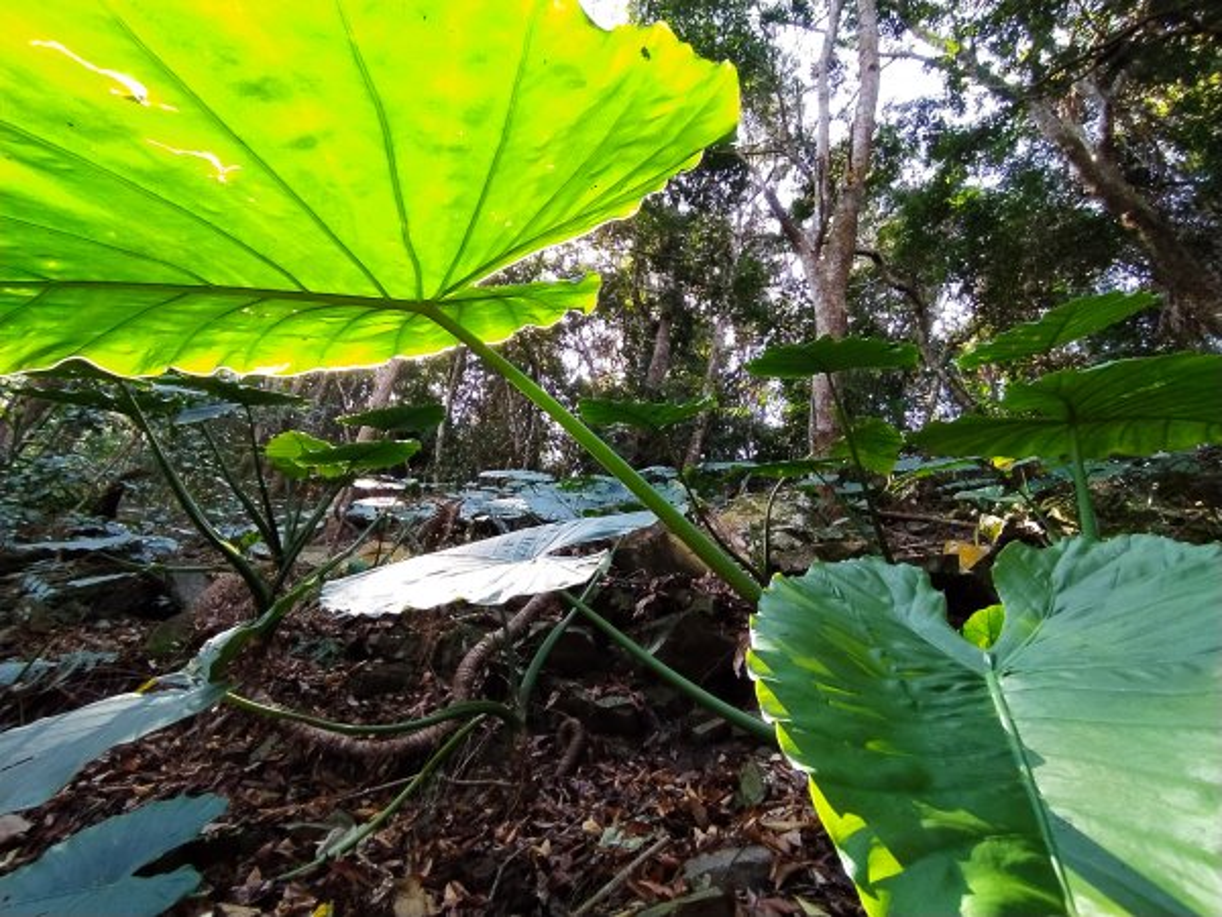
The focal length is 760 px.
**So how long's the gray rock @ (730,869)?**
114 millimetres.

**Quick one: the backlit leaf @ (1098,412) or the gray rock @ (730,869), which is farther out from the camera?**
The backlit leaf.

